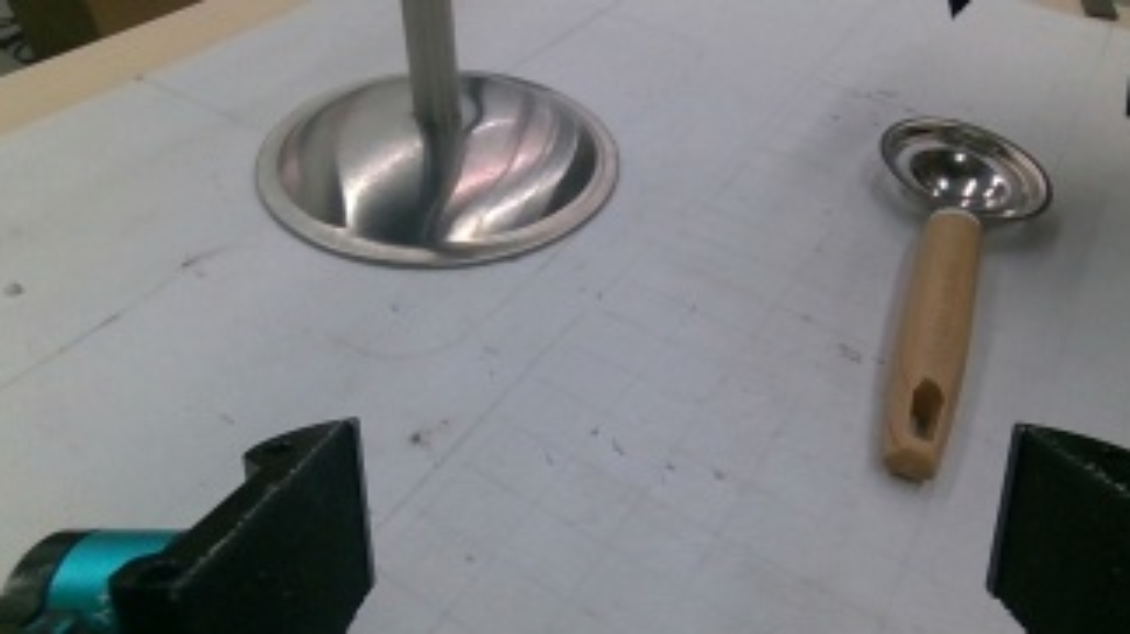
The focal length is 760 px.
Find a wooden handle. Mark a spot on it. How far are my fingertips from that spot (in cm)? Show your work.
Where the fingertips would meet: pixel (670, 471), depth ≈ 11.4 cm
Wooden handle: pixel (928, 369), depth ≈ 23.7 cm
Ahead = object depth − fingertip depth = 23.7 − 11.4 = 12.3 cm
Right of the fingertips ≈ 9.2 cm
Down from the fingertips ≈ -2.3 cm
Distance = √(ahead² + right² + down²) = √(12.3² + 9.2² + (-2.3)²) = 15.5 cm
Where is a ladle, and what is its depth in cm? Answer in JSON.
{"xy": [963, 166], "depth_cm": 33.4}
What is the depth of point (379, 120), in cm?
32.9
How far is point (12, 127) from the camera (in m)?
0.336
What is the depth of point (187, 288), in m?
0.262
